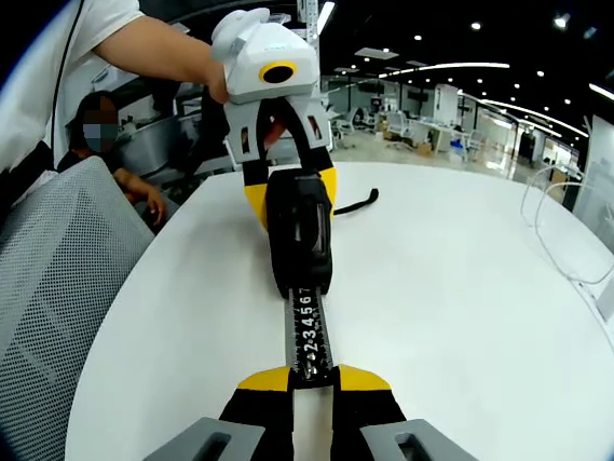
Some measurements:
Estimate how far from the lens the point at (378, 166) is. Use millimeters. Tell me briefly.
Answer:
The point at (378, 166) lies at roughly 488 mm from the camera.
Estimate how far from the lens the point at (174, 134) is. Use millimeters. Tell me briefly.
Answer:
The point at (174, 134) lies at roughly 1038 mm from the camera.
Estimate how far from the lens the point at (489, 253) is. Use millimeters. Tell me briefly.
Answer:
The point at (489, 253) lies at roughly 210 mm from the camera.
